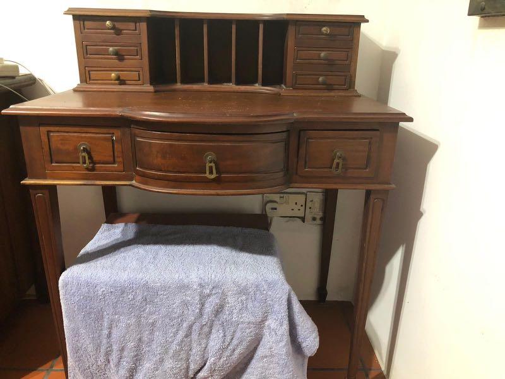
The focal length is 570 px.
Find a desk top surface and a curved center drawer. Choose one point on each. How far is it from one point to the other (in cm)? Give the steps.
Desk top surface: pixel (207, 106), depth ≈ 137.8 cm
Curved center drawer: pixel (214, 146), depth ≈ 129.9 cm
Offset across the image ≈ 10.5 cm
Depth offset = 137.8 - 129.9 = 7.9 cm
Straight-line distance = √(offset across the image² + depth offset²) = √(10.5² + 7.9²) = 13.1 cm
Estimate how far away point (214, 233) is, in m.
1.64
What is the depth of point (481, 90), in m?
1.23
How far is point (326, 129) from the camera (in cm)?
133.6
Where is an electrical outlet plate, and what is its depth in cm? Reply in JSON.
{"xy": [284, 204], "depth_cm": 191.4}
